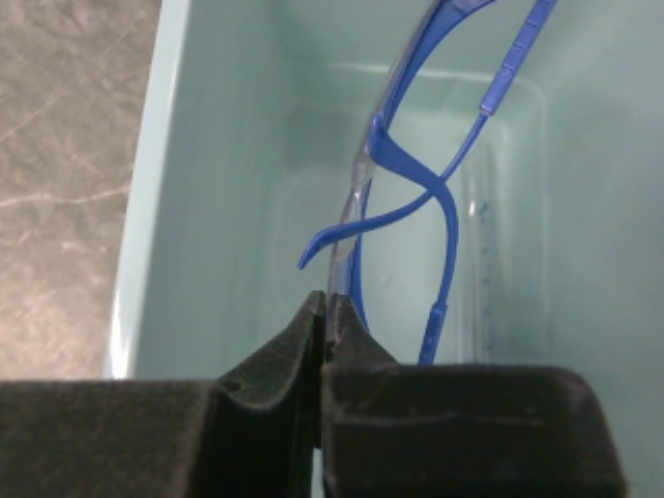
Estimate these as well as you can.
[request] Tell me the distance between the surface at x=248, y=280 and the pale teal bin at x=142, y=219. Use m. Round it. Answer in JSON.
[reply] {"value_m": 0.12}
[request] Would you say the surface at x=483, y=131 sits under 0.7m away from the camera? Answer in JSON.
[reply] {"value": true}
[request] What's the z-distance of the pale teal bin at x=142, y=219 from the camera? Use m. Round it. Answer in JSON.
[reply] {"value_m": 0.16}
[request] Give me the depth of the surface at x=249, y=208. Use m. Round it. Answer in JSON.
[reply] {"value_m": 0.27}
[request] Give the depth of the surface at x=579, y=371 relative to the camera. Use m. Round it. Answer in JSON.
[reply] {"value_m": 0.21}
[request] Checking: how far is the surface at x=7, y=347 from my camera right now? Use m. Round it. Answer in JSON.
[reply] {"value_m": 0.29}
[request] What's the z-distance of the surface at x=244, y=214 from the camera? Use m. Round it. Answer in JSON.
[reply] {"value_m": 0.26}
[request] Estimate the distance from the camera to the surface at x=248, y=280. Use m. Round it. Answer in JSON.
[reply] {"value_m": 0.28}
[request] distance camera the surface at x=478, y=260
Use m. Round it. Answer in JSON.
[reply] {"value_m": 0.29}
